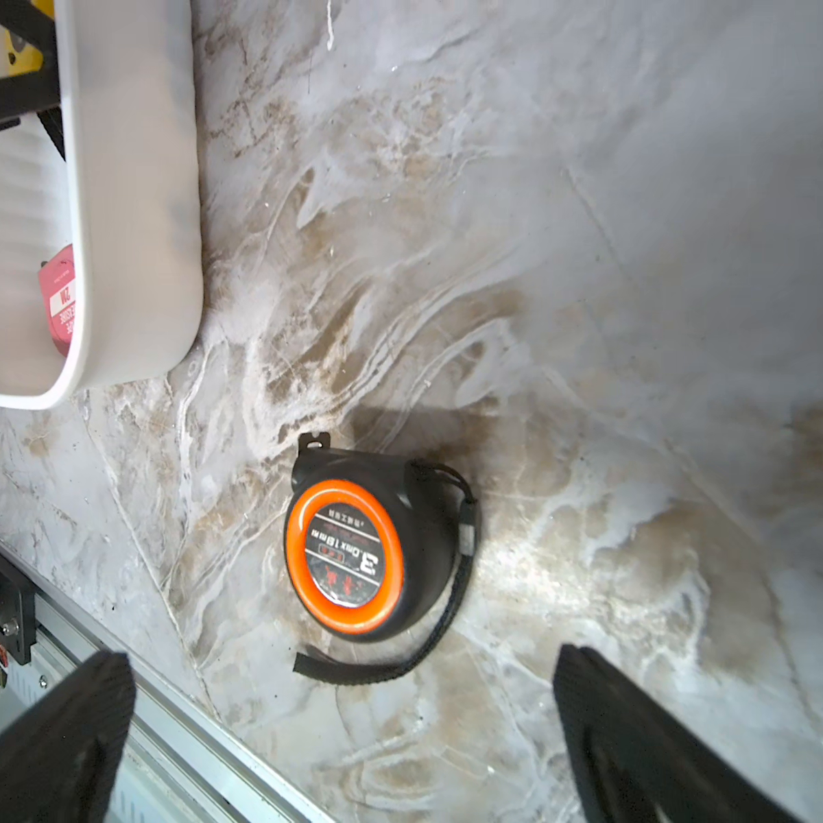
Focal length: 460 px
Operator: Robot, how far are your fingertips from the black-and-orange tape measure at (360, 556), in inches?
Robot: Right now, the black-and-orange tape measure at (360, 556) is 1.8 in from the gripper tips.
